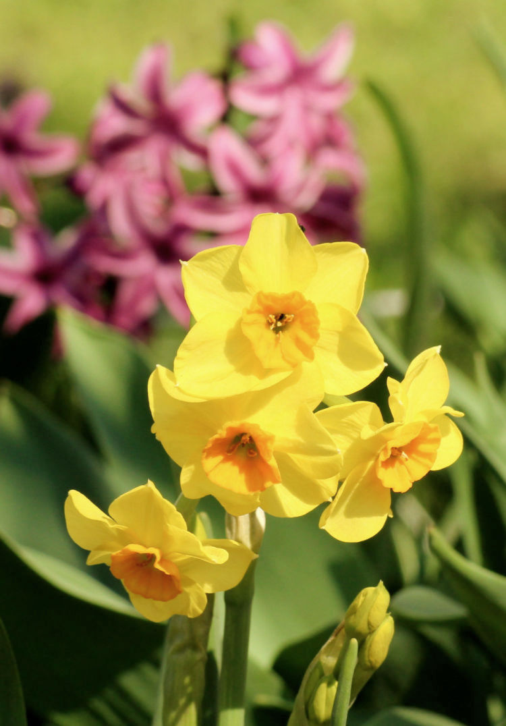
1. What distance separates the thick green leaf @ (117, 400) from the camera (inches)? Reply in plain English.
The camera sees the thick green leaf @ (117, 400) at a depth of 12.6 inches.
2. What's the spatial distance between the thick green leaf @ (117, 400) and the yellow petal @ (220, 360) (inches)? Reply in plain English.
Between the thick green leaf @ (117, 400) and the yellow petal @ (220, 360), the distance is 4.5 inches.
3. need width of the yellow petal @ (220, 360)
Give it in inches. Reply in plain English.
For the yellow petal @ (220, 360), the width is 0.7 inches.
